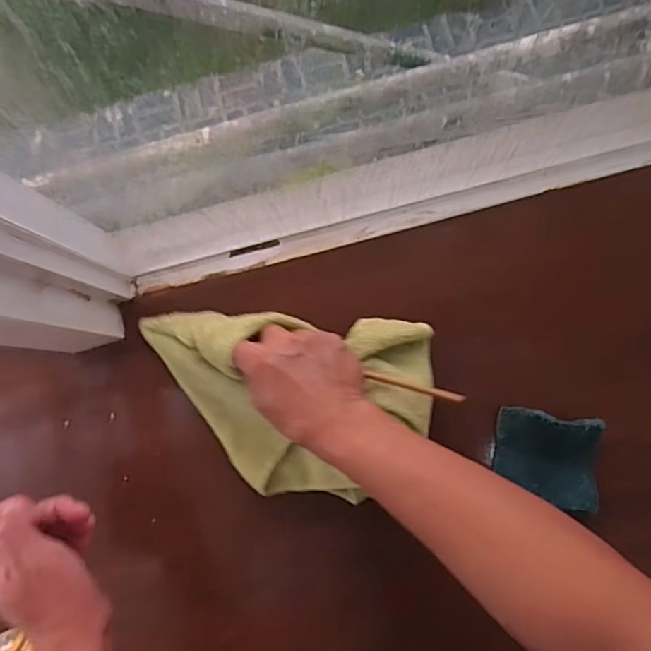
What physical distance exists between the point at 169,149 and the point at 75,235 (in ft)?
2.53

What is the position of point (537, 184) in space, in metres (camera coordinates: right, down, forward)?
(0.172, -0.114, 0.451)

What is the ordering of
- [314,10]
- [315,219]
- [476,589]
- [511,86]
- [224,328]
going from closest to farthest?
[476,589] → [224,328] → [315,219] → [511,86] → [314,10]

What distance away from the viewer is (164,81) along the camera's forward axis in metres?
2.64

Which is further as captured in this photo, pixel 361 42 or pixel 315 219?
pixel 361 42

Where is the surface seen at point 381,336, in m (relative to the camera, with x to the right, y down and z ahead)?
(0.041, 0.008, 0.410)

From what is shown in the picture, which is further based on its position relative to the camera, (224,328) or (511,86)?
(511,86)

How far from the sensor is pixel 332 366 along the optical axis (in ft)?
1.23

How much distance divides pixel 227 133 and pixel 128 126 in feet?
5.86

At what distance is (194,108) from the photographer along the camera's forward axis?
105.13 inches

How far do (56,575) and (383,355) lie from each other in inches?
10.01

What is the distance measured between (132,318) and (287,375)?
0.17 m

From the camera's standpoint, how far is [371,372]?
0.40 metres

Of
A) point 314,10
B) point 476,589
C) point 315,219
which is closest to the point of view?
point 476,589

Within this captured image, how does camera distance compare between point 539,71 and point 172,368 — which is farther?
point 539,71

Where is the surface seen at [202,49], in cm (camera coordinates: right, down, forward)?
(-57.1, -128.9, 259.0)

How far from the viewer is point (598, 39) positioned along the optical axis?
1.08 m

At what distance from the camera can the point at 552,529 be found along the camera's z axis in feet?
0.99

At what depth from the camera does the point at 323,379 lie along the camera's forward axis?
0.37 meters

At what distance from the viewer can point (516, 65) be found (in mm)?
1114

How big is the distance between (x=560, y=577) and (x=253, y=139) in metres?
1.00

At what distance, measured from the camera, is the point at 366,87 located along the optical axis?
3.607 feet

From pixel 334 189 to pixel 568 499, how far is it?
301 millimetres
